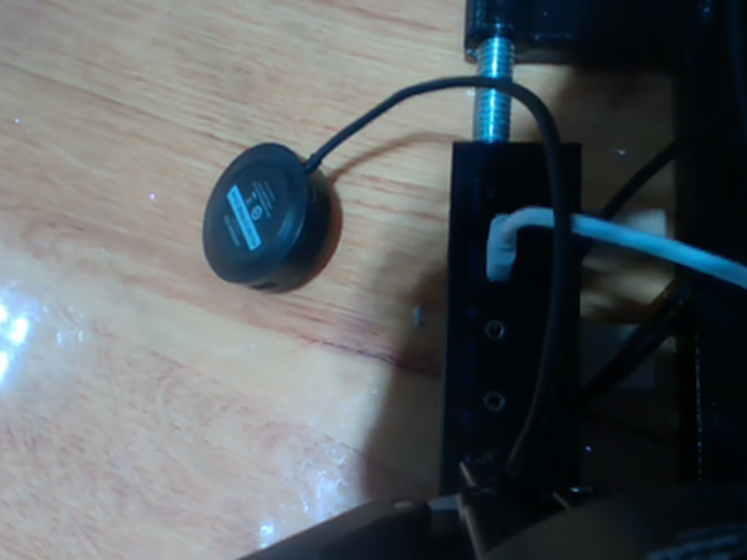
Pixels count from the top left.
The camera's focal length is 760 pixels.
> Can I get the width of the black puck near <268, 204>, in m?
Somewhere near 0.054m.
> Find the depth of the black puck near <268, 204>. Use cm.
I'd estimate 30.7cm.
